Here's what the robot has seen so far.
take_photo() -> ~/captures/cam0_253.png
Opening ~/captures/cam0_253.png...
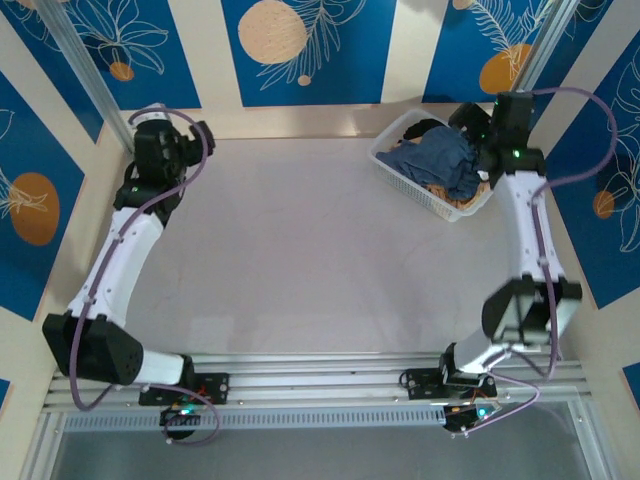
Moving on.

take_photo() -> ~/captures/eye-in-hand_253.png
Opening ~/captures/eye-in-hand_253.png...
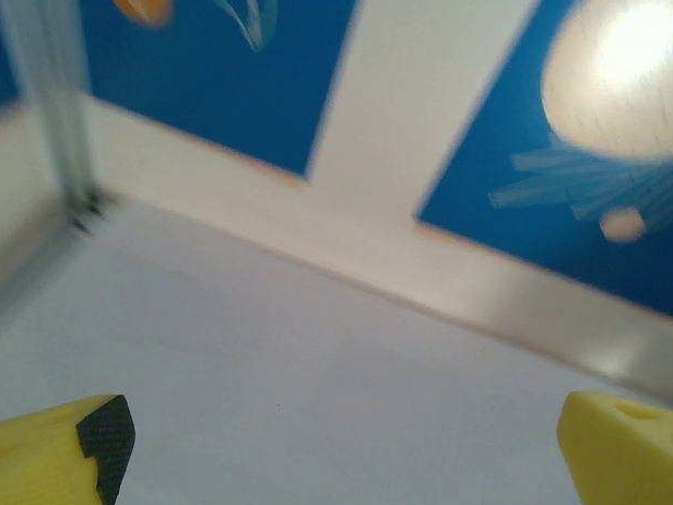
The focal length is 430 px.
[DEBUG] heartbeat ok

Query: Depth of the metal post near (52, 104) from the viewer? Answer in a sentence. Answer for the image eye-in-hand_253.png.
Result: The camera is separated from the metal post near (52, 104) by 44.5 cm.
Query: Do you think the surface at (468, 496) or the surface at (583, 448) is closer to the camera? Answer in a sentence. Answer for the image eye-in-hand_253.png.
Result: Out of the surface at (468, 496) and the surface at (583, 448), closest to the camera is the surface at (583, 448).
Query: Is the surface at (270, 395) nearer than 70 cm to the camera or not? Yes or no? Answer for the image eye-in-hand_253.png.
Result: Yes.
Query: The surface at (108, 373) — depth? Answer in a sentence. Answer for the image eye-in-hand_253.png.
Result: In camera coordinates, the surface at (108, 373) has a depth of 40.4 cm.
